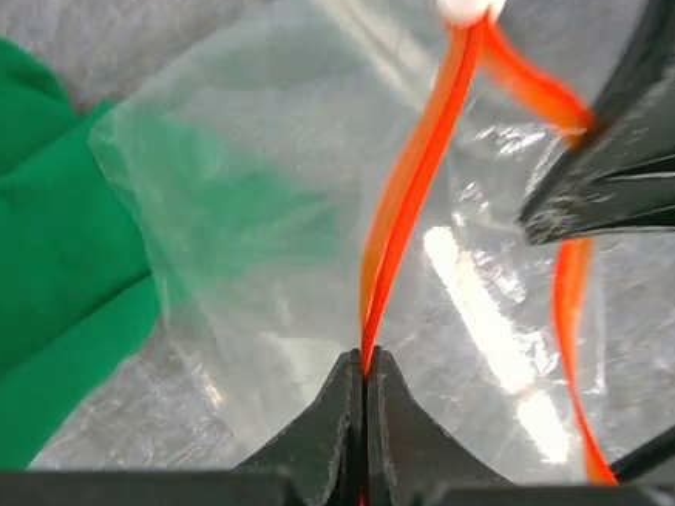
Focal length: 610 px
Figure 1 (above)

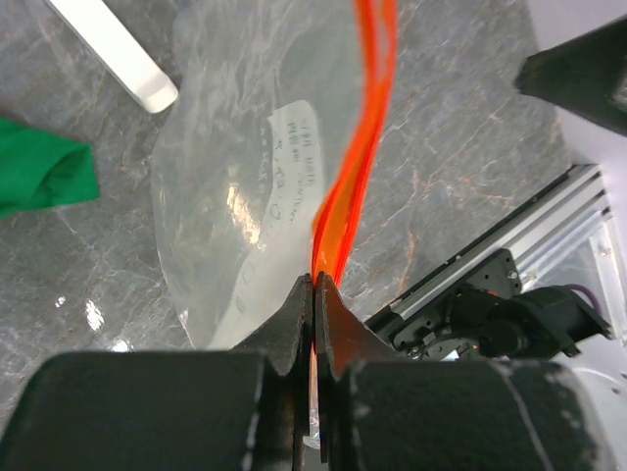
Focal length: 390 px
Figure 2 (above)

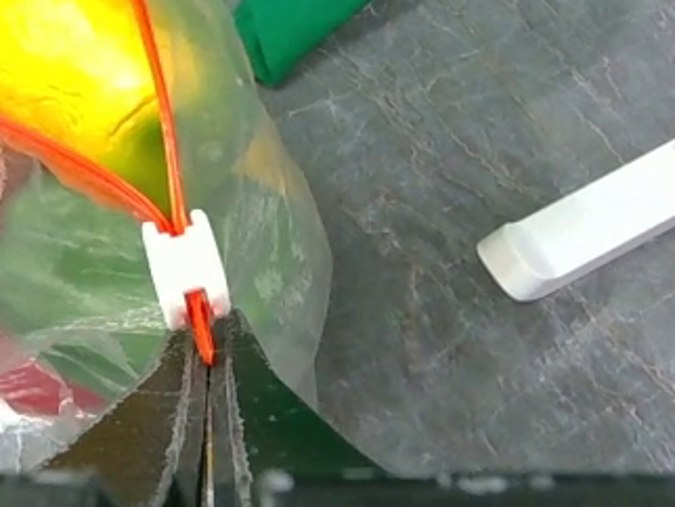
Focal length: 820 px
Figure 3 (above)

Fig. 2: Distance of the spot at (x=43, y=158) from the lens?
272 millimeters
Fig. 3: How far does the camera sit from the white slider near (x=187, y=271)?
148 millimeters
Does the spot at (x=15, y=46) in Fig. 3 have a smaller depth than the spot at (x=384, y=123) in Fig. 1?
yes
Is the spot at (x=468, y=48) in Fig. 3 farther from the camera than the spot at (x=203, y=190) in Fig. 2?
yes
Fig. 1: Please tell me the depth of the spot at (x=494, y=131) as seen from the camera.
397 millimeters
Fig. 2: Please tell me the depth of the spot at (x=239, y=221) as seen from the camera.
359 millimeters
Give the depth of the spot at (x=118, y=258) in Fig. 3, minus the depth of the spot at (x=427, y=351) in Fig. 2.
-279 millimeters
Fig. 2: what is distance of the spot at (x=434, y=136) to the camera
434 millimeters
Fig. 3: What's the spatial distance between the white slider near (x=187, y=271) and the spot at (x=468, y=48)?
301 millimeters
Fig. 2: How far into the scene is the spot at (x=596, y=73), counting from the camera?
173 millimeters
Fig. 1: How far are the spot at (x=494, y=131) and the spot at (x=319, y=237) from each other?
134 millimeters
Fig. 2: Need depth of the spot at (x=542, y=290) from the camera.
370 millimeters
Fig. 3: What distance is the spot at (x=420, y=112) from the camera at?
400 millimeters
